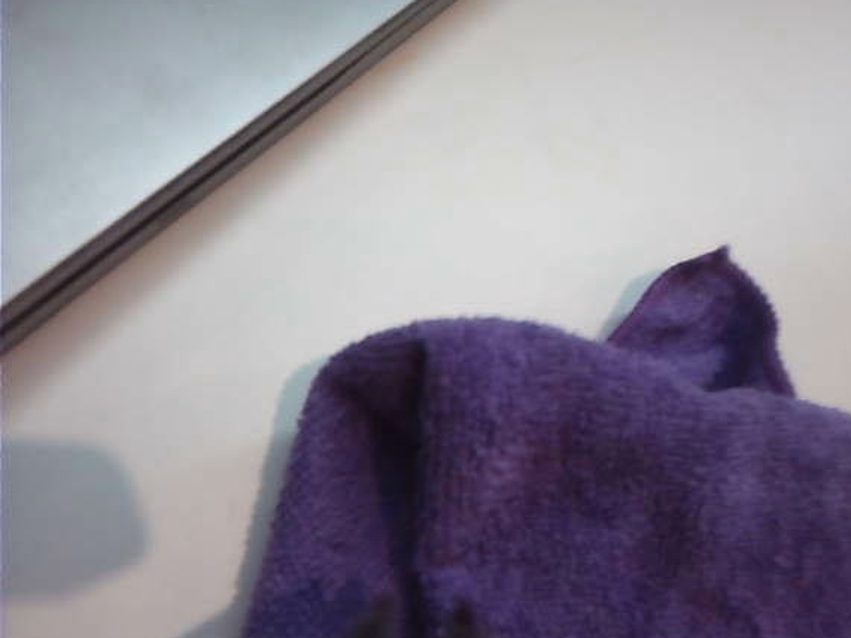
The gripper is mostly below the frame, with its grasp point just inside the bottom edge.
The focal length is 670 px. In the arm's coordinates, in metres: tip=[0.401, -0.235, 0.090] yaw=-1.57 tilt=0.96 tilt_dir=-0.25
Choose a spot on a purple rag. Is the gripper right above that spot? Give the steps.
Purple rag: at (660, 529)
Spot straight below the gripper: (355, 629)
Gap right in the image ≈ 0.060 m
Gap up in the image ≈ 0.021 m
Image right, in the arm's axes = (cos(yaw), sin(yaw)) = (cos(-1.57), sin(-1.57)) = (0.001, -1.000)
Image up, in the arm's axes = (-sin(yaw), cos(yaw)) = (1.000, 0.001)
Move = gap right · image right + gap up · image up = 0.060 · (0.001, -1.000) + 0.021 · (1.000, 0.001) = (0.021, -0.060) m
Goal = tip + move = (0.401, -0.235) + (0.021, -0.060) = (0.422, -0.295) m
Distance to move = √(0.021² + (-0.060)²) = 0.064 m
Lined up (within 0.02 m)? 0.064 ≥ 0.02, so no
